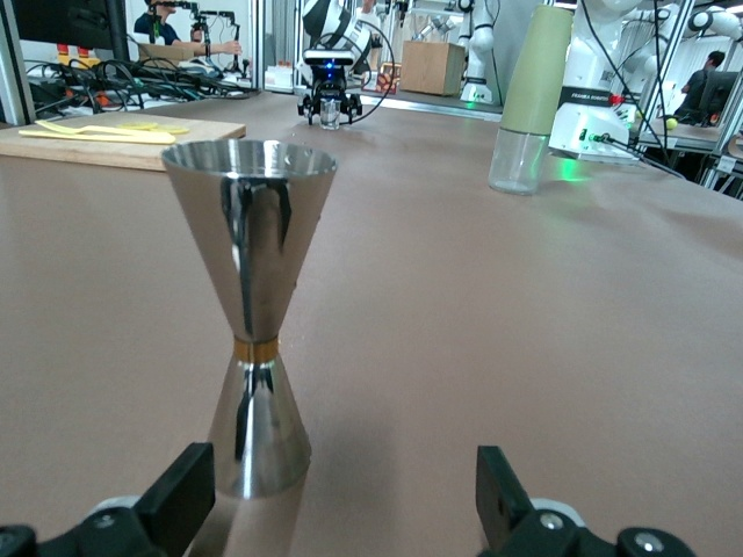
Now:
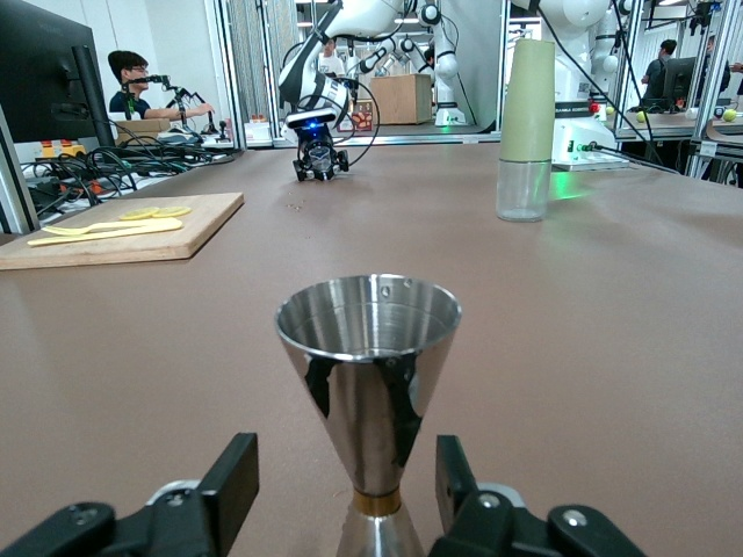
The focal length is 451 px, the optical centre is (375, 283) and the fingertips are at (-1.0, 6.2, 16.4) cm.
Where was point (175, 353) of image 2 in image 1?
[138, 246]
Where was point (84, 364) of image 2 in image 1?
[48, 242]
